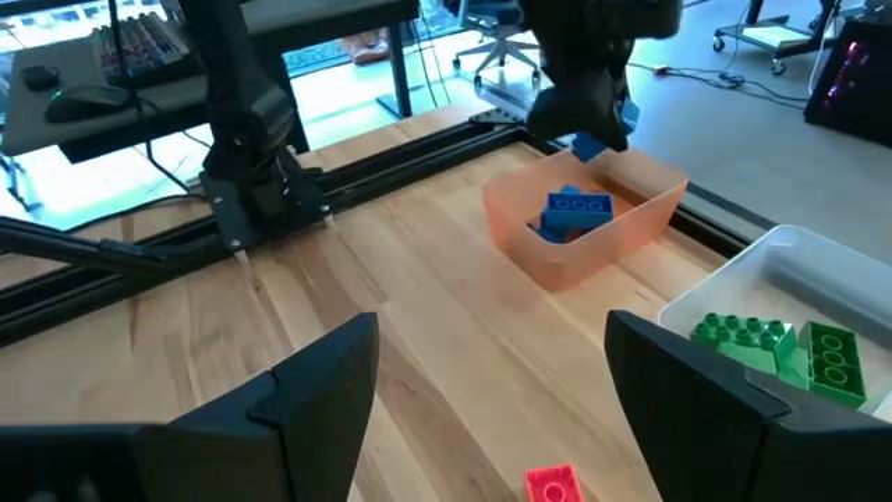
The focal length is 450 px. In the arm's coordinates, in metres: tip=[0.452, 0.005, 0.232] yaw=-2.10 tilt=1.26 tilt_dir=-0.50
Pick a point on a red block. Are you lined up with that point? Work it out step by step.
Red block: pixel (555, 476)
Going straight down, the gripper lands: below the image
Error right in the image ≈ 0.033 m
Error up in the image ≈ 0.062 m
Image right, in the arm's axes = (cos(yaw), sin(yaw)) = (cos(-2.10), sin(-2.10)) = (-0.505, -0.863)
Image up, in the arm's axes = (-sin(yaw), cos(yaw)) = (0.863, -0.505)
Move = error right * image right + error up * image up = 0.033 * (-0.505, -0.863) + 0.062 * (0.863, -0.505) = (0.037, -0.060) m
Target = tip + move = (0.452, 0.005) + (0.037, -0.060) = (0.489, -0.055) m
Distance to move = sqrt(0.037^2 + (-0.060)^2) = 0.070 m
Lined up (within 0.02 m)? 0.070 >= 0.02, so no
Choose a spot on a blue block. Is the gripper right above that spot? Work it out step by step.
Blue block: pixel (577, 211)
Going straight down, the gripper lands: below the image
Error right in the image ≈ 0.095 m
Error up in the image ≈ 0.305 m
Image right, in the arm's axes = (cos(yaw), sin(yaw)) = (cos(-2.10), sin(-2.10)) = (-0.505, -0.863)
Image up, in the arm's axes = (-sin(yaw), cos(yaw)) = (0.863, -0.505)
Move = error right * image right + error up * image up = 0.095 * (-0.505, -0.863) + 0.305 * (0.863, -0.505) = (0.215, -0.236) m
Target = tip + move = (0.452, 0.005) + (0.215, -0.236) = (0.667, -0.231) m
Distance to move = sqrt(0.215^2 + (-0.236)^2) = 0.319 m
Lined up (within 0.02 m)? 0.319 >= 0.02, so no
